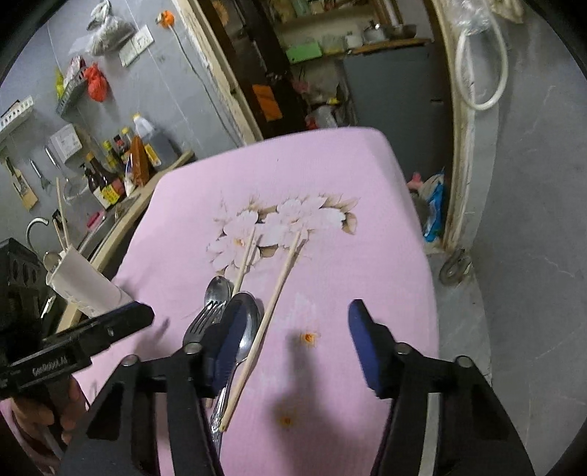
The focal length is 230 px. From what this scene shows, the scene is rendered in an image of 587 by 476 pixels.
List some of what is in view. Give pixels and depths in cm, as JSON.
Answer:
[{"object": "desk", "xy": [386, 205], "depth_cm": 21.7}]

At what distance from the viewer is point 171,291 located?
0.807 ft

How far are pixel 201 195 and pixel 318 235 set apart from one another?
0.871 ft

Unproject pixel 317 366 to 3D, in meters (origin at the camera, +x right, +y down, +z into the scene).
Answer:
(0.016, 0.086, 0.135)

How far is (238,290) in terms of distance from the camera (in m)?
0.206

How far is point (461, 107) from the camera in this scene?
0.450m

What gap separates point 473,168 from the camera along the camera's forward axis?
1.852 feet

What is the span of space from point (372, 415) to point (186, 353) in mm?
113

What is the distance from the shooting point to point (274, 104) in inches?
49.48

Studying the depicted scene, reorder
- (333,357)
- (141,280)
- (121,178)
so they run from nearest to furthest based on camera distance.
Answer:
(333,357)
(141,280)
(121,178)

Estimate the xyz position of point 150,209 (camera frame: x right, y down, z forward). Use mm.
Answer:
(-313, -66, 421)

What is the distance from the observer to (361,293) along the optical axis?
0.536 ft

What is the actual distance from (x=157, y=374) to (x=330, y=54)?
1.981 m

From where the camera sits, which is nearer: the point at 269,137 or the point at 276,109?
the point at 269,137

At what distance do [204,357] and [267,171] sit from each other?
326mm

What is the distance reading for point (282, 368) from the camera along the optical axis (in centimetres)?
14.1

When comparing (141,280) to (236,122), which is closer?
(141,280)

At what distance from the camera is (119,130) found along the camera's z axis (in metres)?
0.678
